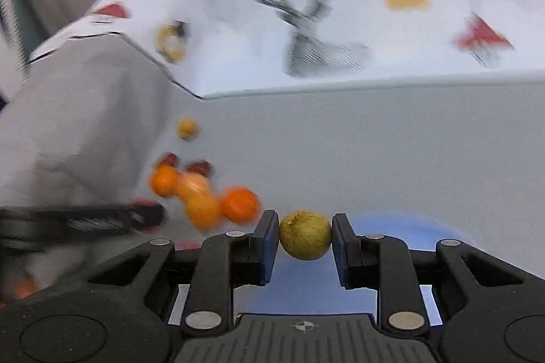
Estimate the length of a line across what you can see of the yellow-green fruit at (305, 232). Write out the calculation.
Actual size ≈ 2.1 cm
Opposite edges: (305, 210), (305, 261)
Apparent size = 261 - 210 = 51 px
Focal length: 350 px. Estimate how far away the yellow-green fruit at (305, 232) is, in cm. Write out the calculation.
Distance = focal length · actual size / apparent size = 350 · 2.1 / 51 = 14.4 cm
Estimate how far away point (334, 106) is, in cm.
41.5
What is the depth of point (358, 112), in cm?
39.8
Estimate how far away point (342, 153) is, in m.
0.362
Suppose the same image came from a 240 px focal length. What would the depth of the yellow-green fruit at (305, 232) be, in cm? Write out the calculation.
Distance = focal length · actual size / apparent size = 240 · 2.1 / 51 = 9.9 cm
